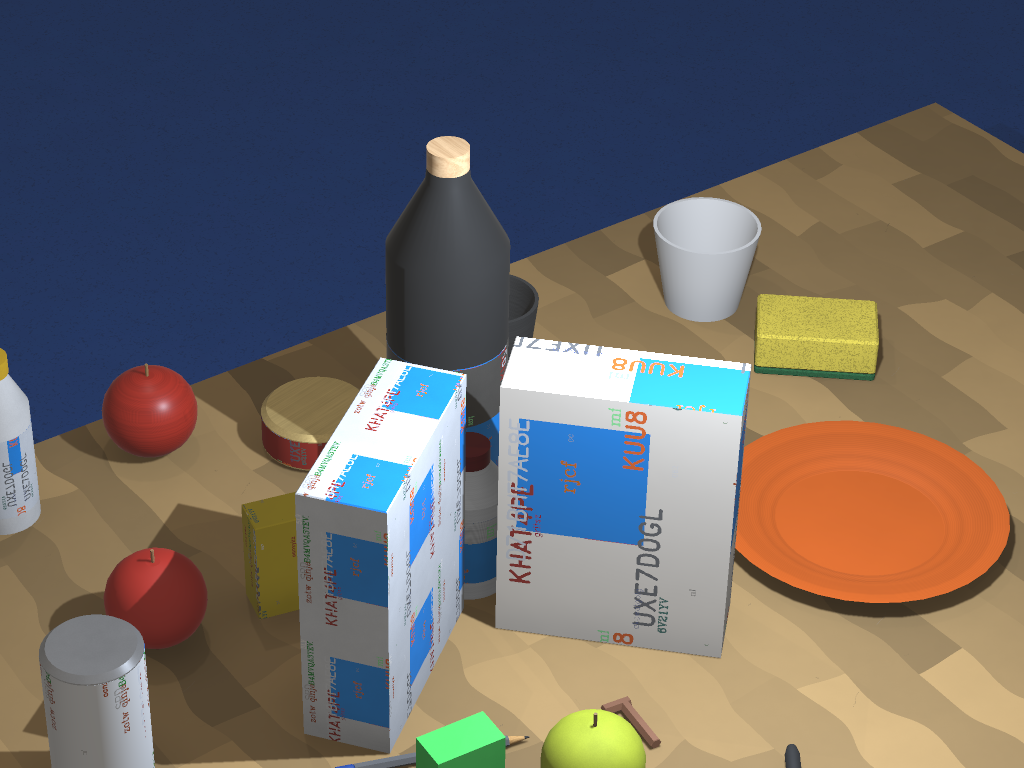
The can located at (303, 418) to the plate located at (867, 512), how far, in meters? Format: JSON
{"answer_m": 0.43}

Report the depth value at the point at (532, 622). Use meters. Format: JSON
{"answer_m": 1.81}

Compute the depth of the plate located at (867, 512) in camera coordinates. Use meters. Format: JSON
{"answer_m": 1.93}

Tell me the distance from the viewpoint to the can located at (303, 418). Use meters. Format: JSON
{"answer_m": 1.96}

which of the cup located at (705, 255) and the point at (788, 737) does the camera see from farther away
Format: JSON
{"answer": "cup located at (705, 255)"}

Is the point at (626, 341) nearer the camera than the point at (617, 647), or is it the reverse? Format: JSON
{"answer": "point at (617, 647)"}

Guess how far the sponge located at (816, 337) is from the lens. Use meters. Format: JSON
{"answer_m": 2.06}

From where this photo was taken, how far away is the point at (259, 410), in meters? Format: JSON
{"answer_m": 2.03}

